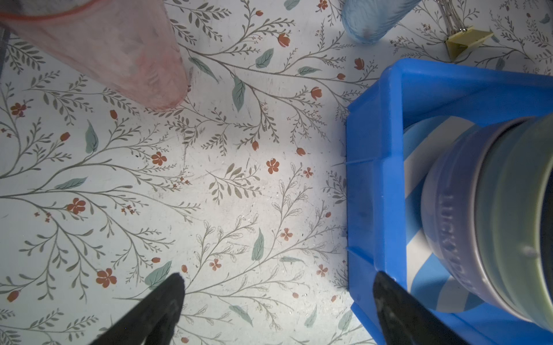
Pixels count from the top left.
Operator: Swinging the camera to the left, is the lavender bowl near (x=448, y=208) lost from view later or earlier than the middle of the current shot?
Robot: earlier
Operator: If the pink tumbler near (x=104, y=50) were pushed sideways toward the image's middle, would it go right or left?
Robot: right
Operator: Suppose a camera move to centre the pink tumbler near (x=104, y=50) is too small. Which side of centre will the pink tumbler near (x=104, y=50) still be on, right or left?
Robot: left
Operator: Would someone who claims the lavender bowl near (x=448, y=208) lies right of the image centre be mistaken?
Robot: no
